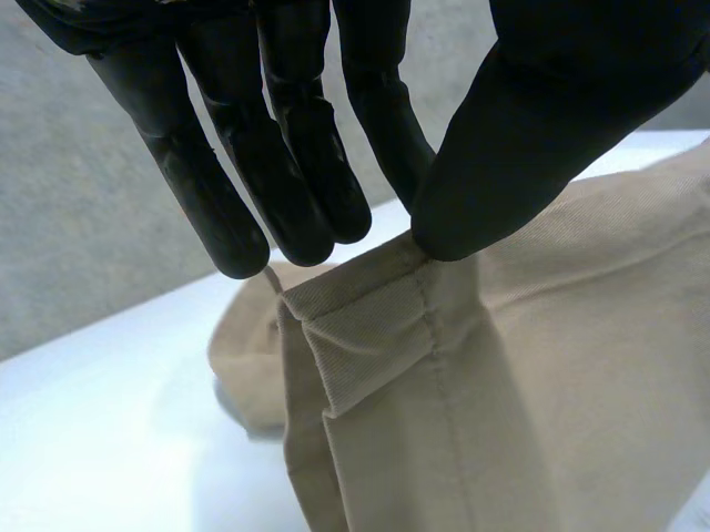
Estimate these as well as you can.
From the lens, point <122, 437> is about forty-three centimetres away.
The distance between the camera and point <18, 378> comes out to fifty-eight centimetres.
A straight line from point <95, 302> to point <98, 505> would be thirty-nine centimetres long.
Of point <129, 359> and point <122, 246>, the one farther from the camera is point <122, 246>.
Looking through the camera, point <98, 505> is about thirty-six centimetres away.
